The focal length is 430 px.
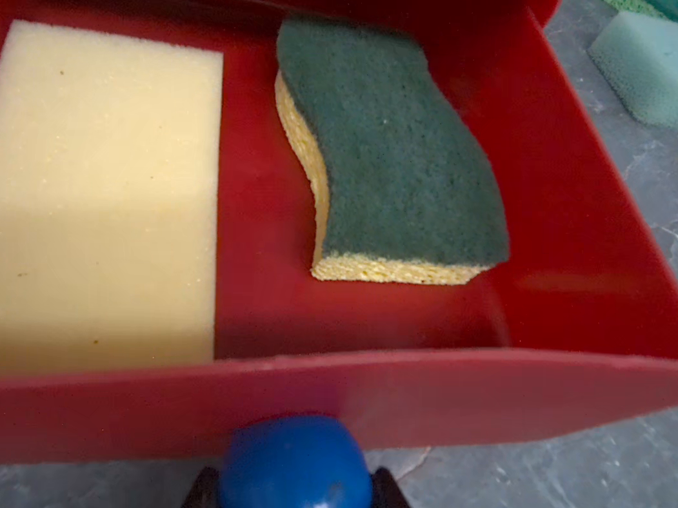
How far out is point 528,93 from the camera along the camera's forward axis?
16.5cm

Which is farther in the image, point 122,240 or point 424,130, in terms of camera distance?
point 424,130

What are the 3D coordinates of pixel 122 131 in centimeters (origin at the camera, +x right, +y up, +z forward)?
(-6.8, 3.6, 12.7)

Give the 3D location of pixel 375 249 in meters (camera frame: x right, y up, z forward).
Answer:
(0.011, 0.002, 0.142)

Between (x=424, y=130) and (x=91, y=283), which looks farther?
(x=424, y=130)

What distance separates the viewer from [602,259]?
13.6 cm

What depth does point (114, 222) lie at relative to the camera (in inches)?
4.51

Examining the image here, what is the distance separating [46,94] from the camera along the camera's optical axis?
12.4 cm

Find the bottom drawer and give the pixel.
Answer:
(77,412)

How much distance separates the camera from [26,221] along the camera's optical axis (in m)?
0.106

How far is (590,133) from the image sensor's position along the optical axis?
14.2 centimetres

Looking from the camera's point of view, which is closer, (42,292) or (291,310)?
(42,292)

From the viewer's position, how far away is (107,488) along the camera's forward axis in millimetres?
106

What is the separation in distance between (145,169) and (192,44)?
0.085 metres

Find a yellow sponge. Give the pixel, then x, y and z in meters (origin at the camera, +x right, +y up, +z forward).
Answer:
[70, 200], at (-0.075, 0.014, 0.113)

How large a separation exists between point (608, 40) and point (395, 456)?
0.962 feet

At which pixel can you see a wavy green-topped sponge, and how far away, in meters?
(393, 145), 0.164 meters

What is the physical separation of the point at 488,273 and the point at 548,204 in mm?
32

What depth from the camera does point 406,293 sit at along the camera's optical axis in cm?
15.7

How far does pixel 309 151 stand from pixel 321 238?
0.119 feet
